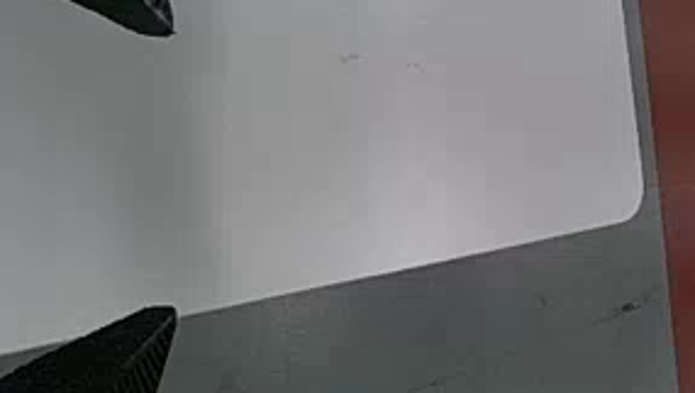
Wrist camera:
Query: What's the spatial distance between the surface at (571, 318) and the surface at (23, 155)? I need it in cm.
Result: 175.8 cm
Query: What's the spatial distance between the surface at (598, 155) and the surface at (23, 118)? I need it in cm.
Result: 43.8 cm
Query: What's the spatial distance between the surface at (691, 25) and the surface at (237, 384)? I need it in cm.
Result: 235.3 cm
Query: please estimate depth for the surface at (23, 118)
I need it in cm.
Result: 24.9 cm
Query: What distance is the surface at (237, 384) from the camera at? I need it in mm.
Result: 1161 mm
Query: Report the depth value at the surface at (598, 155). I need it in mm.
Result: 469 mm
